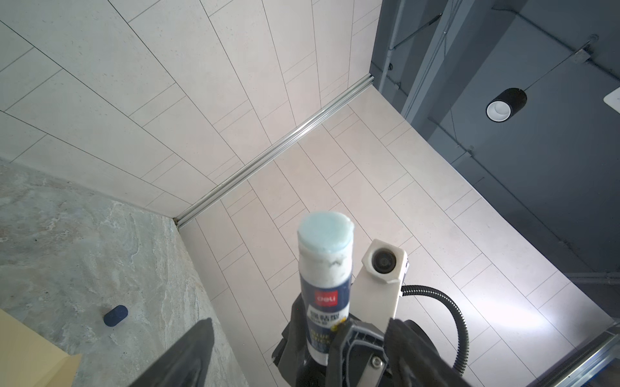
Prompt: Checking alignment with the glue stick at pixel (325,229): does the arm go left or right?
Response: right

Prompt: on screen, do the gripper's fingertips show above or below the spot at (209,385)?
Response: above

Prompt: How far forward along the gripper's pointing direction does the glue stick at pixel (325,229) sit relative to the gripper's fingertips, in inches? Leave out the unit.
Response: 0.7

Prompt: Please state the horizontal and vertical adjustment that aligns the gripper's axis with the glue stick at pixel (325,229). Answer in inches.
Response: right by 0.5 and up by 1.5

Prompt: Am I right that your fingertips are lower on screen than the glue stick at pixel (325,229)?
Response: yes

